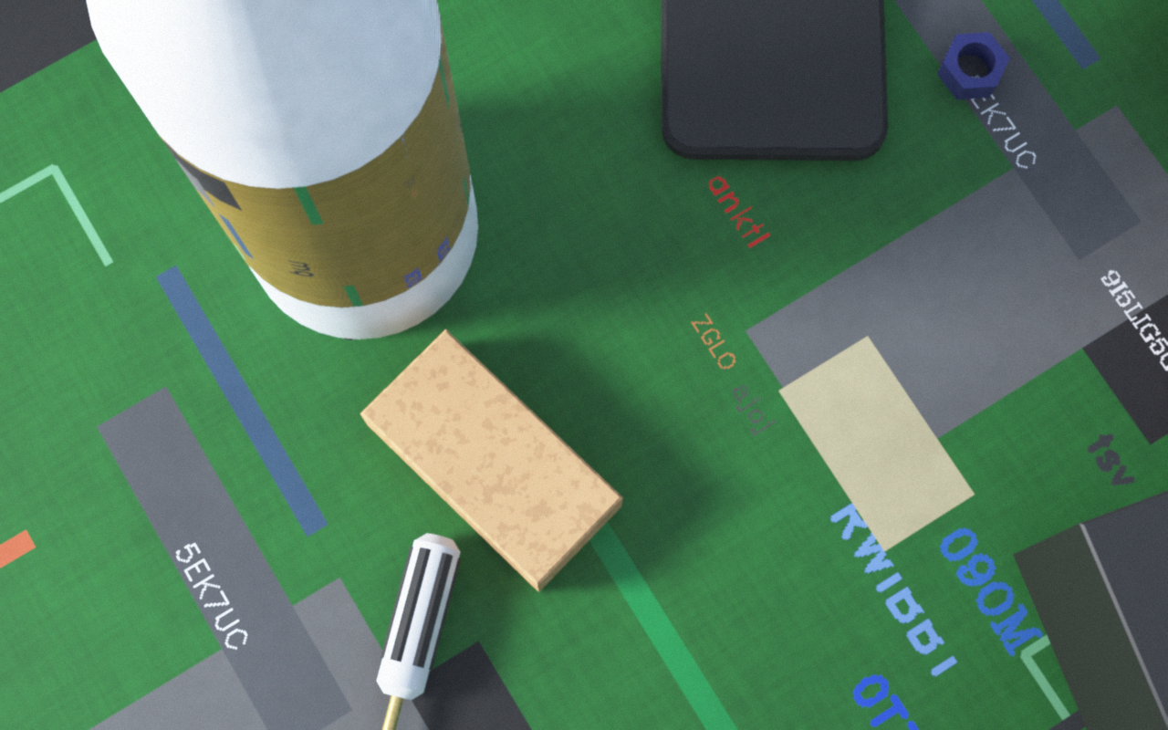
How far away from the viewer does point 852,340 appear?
0.549 m

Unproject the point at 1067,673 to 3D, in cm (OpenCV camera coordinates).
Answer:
(14.8, 9.5, 52.0)

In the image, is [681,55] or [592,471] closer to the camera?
[592,471]

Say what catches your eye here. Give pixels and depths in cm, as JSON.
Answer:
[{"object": "nut", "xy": [981, 50], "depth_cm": 56.6}]

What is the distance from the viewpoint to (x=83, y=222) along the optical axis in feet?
1.829

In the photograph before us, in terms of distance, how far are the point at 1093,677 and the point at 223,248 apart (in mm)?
303

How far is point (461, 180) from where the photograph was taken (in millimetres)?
489

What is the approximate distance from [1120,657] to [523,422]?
18.6 cm

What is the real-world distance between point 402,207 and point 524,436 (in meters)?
0.102

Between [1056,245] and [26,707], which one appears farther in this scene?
[1056,245]

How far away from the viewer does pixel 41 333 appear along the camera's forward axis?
1.801 ft

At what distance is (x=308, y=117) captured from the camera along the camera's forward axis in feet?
1.202

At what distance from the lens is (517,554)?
512 millimetres

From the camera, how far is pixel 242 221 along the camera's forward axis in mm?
439

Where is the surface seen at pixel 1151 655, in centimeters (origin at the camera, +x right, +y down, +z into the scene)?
(15.2, 7.8, 45.3)

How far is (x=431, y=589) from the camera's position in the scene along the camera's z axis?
1.692ft

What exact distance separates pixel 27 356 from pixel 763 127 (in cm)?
25.0
